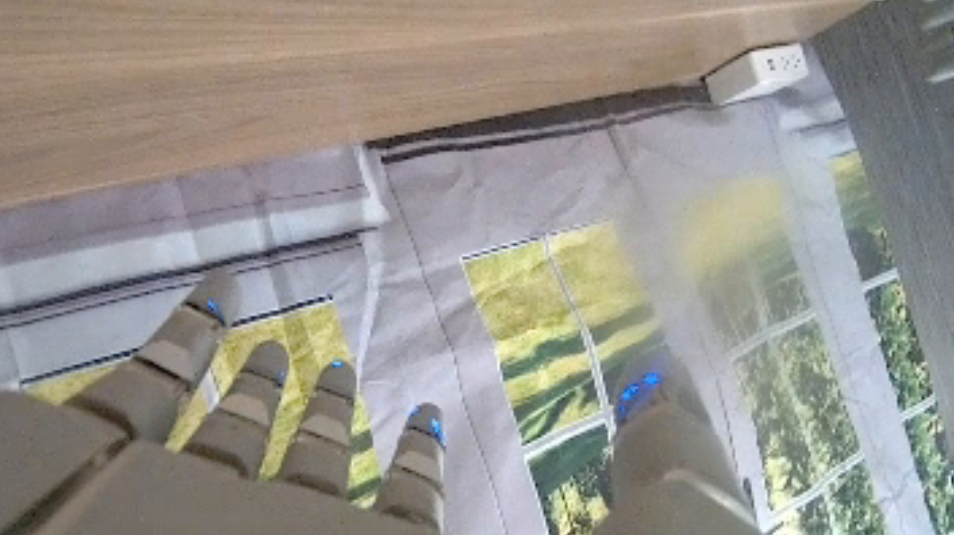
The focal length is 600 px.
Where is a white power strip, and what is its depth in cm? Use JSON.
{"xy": [766, 71], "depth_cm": 84.0}
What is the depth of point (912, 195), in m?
1.770
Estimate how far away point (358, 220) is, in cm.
58.6
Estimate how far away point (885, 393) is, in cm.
92.3
